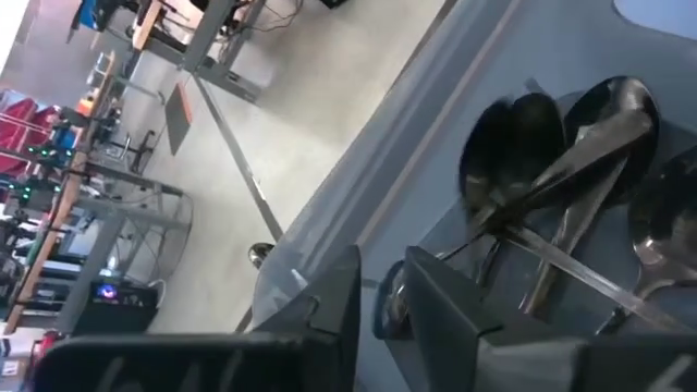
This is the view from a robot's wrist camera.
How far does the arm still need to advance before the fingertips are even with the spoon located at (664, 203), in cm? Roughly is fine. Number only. 3
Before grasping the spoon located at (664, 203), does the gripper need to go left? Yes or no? no
